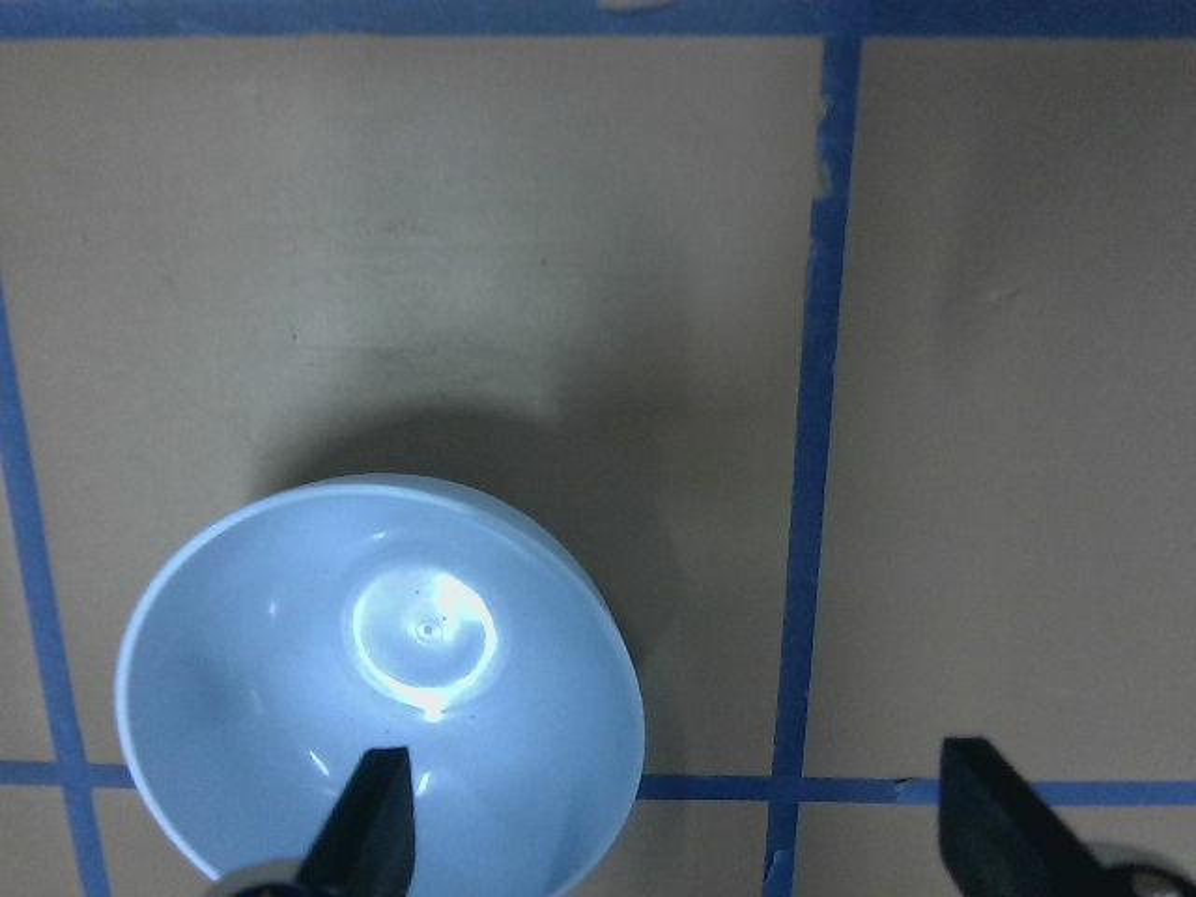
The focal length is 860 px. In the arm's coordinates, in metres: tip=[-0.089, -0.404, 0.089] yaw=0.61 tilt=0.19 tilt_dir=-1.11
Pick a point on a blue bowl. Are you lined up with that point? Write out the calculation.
Blue bowl: at (350, 615)
Going straight down, the gripper lands at: (654, 553)
Gap right in the image ≈ -0.089 m
Gap up in the image ≈ -0.018 m
Image right, in the arm's axes = (cos(yaw), sin(yaw)) = (cos(0.61), sin(0.61)) = (0.820, 0.573)
Image up, in the arm's axes = (-sin(yaw), cos(yaw)) = (-0.573, 0.820)
Move = gap right · image right + gap up · image up = -0.089 · (0.820, 0.573) + (-0.018) · (-0.573, 0.820) = (-0.063, -0.066) m
Goal = tip + move = (-0.089, -0.404) + (-0.063, -0.066) = (-0.152, -0.470) m
Distance to move = √((-0.063)² + (-0.066)²) = 0.091 m
Lined up (within 0.02 m)? 0.091 ≥ 0.02, so no
